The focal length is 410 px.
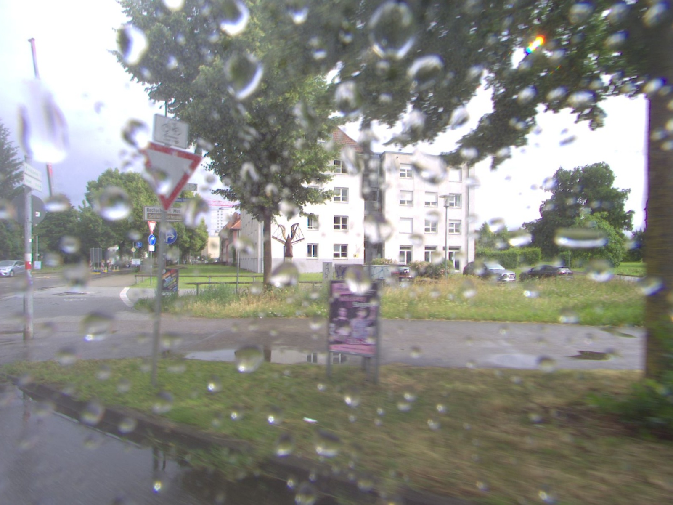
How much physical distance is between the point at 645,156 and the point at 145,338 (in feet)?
26.2

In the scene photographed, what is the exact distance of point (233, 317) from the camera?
35.1 ft

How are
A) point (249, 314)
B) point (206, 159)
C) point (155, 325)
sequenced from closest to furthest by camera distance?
point (206, 159), point (155, 325), point (249, 314)

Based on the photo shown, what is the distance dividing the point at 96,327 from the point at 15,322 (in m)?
2.48

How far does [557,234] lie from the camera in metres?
68.0

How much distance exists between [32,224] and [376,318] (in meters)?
7.26

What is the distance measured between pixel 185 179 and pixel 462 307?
8543 millimetres

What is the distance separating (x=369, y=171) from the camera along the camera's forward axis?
511 centimetres

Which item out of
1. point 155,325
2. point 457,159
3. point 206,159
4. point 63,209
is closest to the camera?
point 206,159

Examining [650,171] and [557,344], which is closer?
[650,171]

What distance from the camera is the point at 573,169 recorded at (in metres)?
71.1

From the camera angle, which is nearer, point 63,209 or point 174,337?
point 174,337

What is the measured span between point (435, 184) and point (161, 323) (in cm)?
3863

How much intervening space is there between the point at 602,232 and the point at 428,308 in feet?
102

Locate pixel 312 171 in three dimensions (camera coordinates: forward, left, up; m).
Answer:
(13.55, 0.81, 2.56)

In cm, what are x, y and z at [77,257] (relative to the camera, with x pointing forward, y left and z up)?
(7450, 4814, -87)

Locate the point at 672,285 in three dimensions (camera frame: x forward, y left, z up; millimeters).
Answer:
(3930, -3075, -288)

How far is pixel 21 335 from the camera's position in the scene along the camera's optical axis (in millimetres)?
8172

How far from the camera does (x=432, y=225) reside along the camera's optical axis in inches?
1767

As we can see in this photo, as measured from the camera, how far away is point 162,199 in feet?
15.2

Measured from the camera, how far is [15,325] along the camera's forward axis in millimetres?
9525

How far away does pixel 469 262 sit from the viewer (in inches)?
1792

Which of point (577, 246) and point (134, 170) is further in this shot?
point (577, 246)
